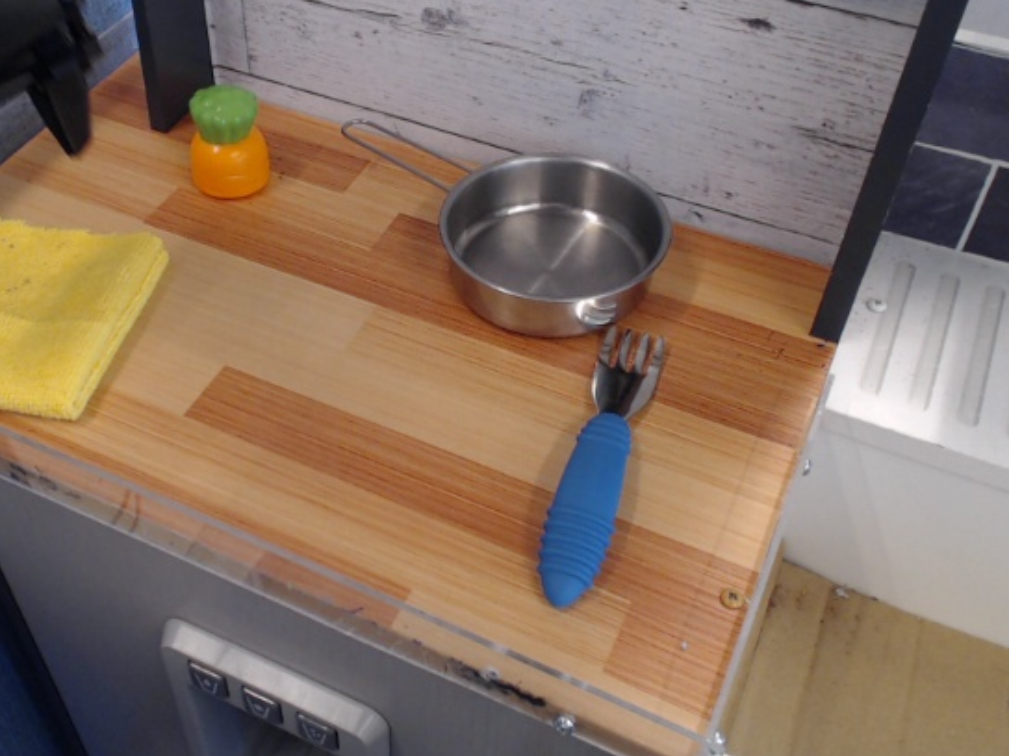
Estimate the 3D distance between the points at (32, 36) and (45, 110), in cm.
5.7
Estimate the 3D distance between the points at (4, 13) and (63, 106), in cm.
3.9
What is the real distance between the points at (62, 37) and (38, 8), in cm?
1.8
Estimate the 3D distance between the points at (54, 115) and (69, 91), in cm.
1.9
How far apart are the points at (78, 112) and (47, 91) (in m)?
0.018
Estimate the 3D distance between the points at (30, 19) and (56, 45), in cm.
1.5
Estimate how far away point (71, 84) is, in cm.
41.1
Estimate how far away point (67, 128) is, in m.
0.430
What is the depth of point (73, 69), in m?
0.406
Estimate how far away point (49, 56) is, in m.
0.403
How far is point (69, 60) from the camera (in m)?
0.404
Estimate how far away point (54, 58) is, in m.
0.403
